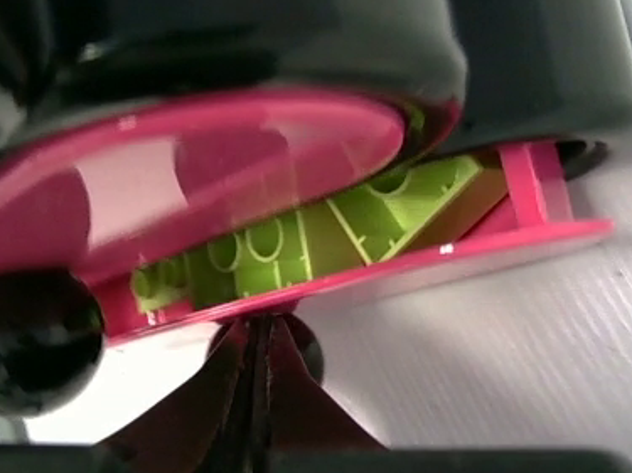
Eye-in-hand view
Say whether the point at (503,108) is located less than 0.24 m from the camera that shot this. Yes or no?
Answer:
yes
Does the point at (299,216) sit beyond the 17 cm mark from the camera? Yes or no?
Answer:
no
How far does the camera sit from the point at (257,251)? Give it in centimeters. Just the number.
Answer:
14.1
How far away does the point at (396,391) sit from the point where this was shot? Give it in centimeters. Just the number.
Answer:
17.9
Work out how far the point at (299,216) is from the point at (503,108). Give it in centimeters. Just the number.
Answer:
4.6
